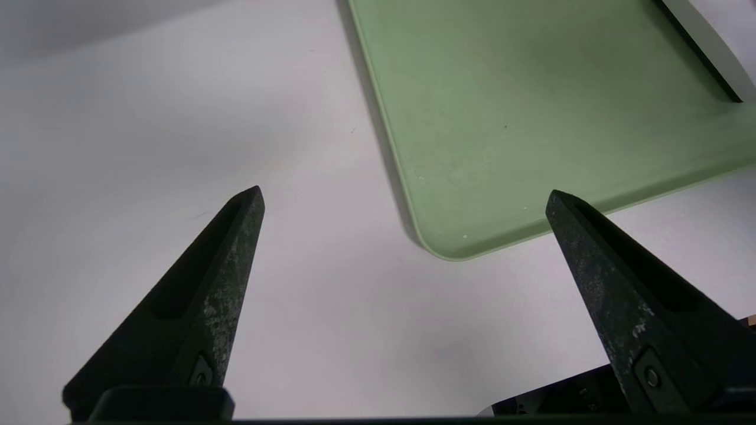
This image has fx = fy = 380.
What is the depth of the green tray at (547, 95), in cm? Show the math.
Physical span: about 23.6 cm
Edge pixels: (389, 135), (689, 48)
Apparent span = sqrt((689 - 389)^2 + (135 - 48)^2) = 312 px
Depth = focal length * physical span / apparent span = 380 * 23.6 / 312 = 28.7 cm
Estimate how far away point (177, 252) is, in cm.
28.2
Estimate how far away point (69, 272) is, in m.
0.278
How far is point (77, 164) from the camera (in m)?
0.265
